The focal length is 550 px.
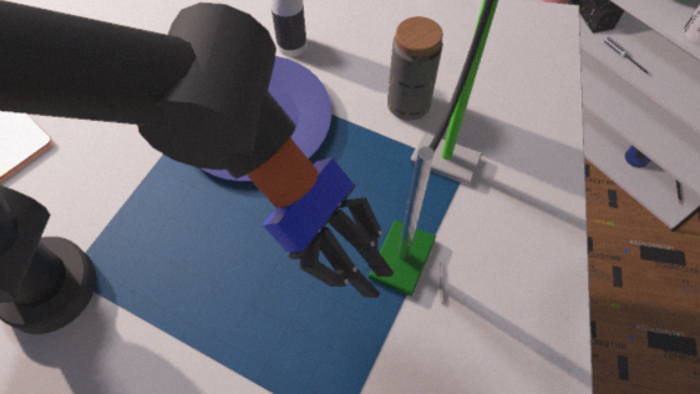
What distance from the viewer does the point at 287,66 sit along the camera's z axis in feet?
2.882

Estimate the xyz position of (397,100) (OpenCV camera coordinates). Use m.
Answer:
(0.069, -0.142, 0.809)

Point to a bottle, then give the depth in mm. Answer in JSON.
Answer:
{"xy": [288, 13], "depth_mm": 828}

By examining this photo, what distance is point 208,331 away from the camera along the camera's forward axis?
68.7 centimetres

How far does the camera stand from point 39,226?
0.600m

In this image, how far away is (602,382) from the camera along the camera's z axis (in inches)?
58.13

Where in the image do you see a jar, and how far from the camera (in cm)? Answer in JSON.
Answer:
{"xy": [414, 67], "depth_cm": 73.9}

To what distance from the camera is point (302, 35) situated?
2.891 ft

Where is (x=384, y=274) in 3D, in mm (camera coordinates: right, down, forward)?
(34, 77, 551)

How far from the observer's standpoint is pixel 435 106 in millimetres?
860

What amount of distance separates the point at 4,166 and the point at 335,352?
0.558m

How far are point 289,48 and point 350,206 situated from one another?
0.439 meters

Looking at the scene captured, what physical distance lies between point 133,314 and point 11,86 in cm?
42.6

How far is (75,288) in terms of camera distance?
2.219ft

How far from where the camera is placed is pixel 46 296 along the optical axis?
2.166ft

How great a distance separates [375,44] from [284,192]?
524 mm
